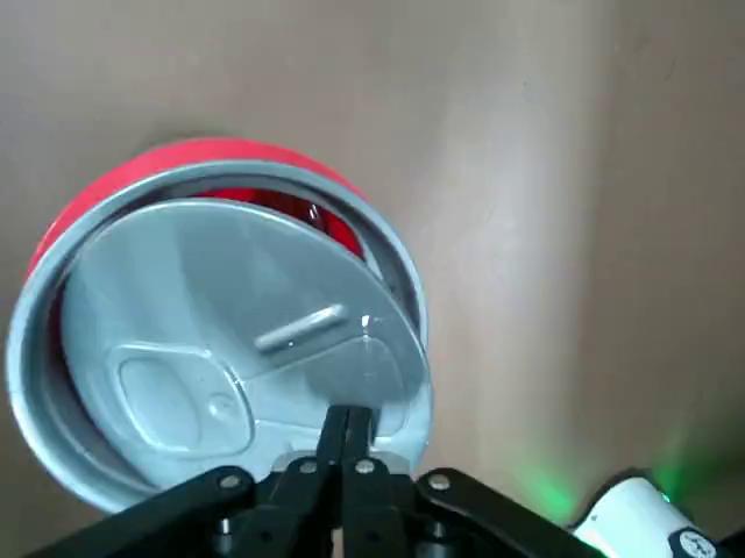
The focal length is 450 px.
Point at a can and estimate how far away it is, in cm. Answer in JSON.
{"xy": [241, 171], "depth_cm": 14.6}
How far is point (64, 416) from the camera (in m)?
0.16
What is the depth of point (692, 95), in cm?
50.6
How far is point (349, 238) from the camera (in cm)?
17.6
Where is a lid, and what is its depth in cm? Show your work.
Position in the image: (221, 320)
Edges: (65, 352), (410, 324)
Size in pixels = √((410 - 65)² + (352 - 324)²) = 346 px
Real size ≈ 12.0 cm
Depth = focal length × real size / size in pixels = 450 × 12.0 / 346 = 15.6 cm
